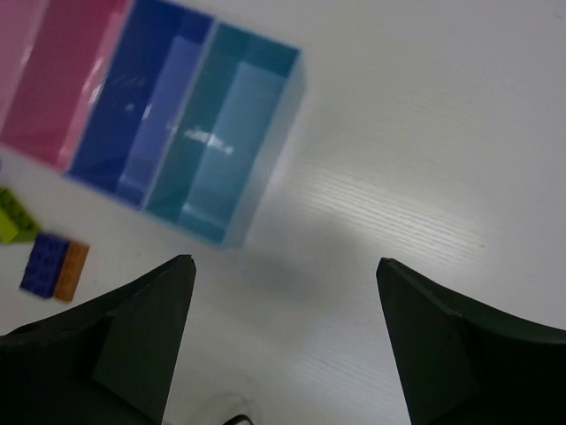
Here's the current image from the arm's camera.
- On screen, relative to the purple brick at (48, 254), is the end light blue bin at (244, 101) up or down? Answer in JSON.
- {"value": "up"}
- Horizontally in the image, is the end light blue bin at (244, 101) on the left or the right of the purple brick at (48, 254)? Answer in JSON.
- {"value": "right"}
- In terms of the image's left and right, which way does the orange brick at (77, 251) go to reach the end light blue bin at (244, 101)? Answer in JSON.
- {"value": "right"}
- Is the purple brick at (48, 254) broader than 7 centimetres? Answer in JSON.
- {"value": false}
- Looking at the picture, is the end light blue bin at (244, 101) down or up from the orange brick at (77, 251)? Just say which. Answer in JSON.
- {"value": "up"}
